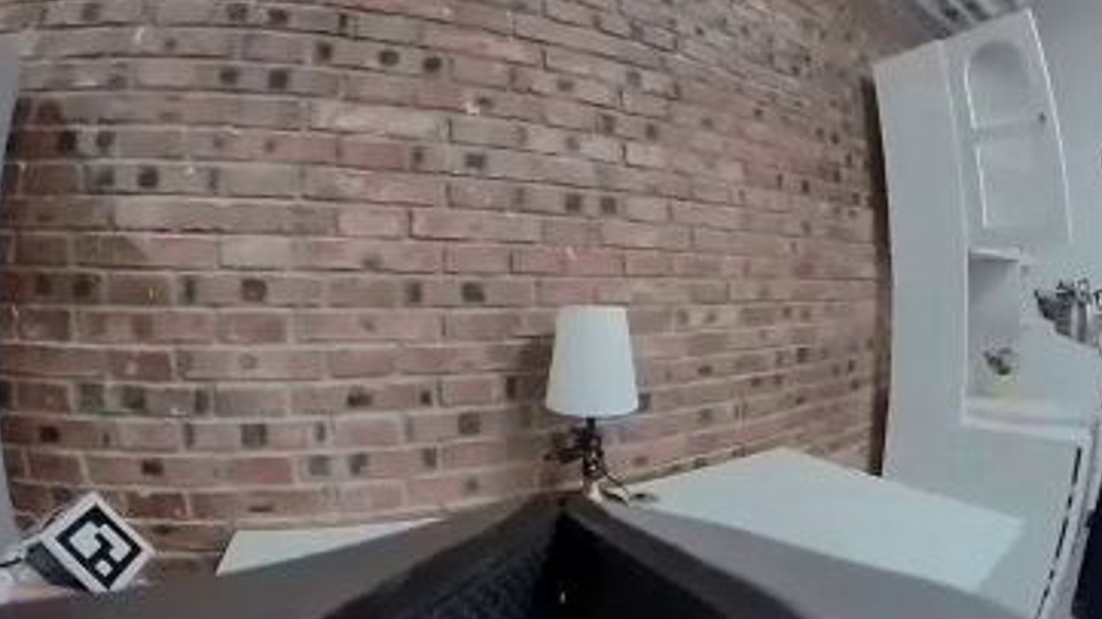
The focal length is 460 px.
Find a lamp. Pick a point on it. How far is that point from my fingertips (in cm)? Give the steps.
Where the fingertips would meet: pixel (535, 488), depth ≈ 10.7 cm
Lamp: pixel (593, 370), depth ≈ 71.9 cm
Forward = object depth - fingertip depth = 71.9 - 10.7 = 61.2 cm
Right of the fingertips ≈ 5.4 cm
Down from the fingertips ≈ 10.3 cm
Distance = √(forward² + right² + down²) = √(61.2² + 5.4² + 10.3²) = 62.3 cm
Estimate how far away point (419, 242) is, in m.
0.77
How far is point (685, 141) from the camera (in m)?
1.01
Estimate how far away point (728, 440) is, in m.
1.04
